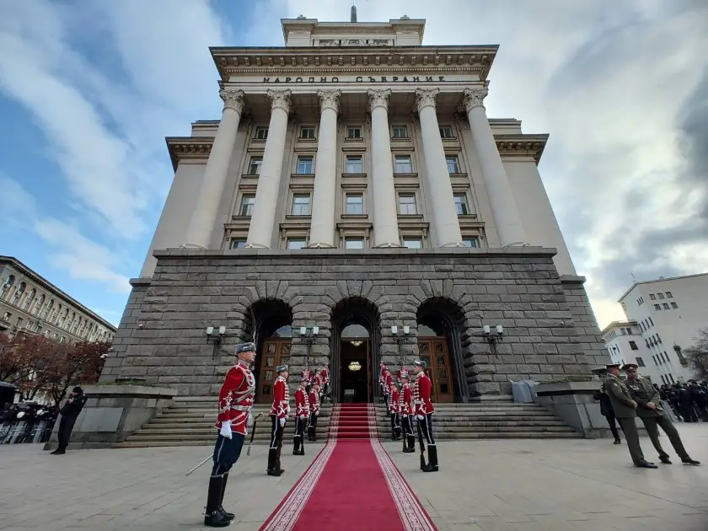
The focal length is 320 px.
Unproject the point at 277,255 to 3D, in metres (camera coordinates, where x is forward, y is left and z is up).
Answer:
(17.78, 4.28, 0.54)

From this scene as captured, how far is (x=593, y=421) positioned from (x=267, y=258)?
15985 millimetres

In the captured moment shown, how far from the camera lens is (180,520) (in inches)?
155

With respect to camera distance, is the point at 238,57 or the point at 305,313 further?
the point at 238,57

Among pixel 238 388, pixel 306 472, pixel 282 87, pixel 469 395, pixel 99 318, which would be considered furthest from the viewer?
pixel 99 318

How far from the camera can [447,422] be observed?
39.4 ft

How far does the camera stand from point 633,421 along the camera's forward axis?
6480 millimetres

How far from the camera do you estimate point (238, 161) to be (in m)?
24.1

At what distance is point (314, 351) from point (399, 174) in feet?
47.6

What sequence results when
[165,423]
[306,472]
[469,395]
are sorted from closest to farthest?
[306,472]
[165,423]
[469,395]

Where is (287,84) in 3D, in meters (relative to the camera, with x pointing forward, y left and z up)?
(25.16, 5.25, 14.35)

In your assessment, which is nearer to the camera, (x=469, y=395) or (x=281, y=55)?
(x=469, y=395)

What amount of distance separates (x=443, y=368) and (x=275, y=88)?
2360cm

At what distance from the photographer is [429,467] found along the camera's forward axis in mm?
6340

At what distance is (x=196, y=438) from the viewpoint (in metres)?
11.2

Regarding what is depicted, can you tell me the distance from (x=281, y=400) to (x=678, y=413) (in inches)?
955

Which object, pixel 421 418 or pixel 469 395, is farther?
pixel 469 395

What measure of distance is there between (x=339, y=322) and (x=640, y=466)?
539 inches

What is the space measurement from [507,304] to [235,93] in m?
24.1

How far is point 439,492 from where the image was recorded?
4914 mm

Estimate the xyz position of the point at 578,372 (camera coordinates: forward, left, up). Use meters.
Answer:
(15.09, -10.70, -5.08)

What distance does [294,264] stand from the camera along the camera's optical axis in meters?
17.6

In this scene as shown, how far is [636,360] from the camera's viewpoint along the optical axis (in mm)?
72438
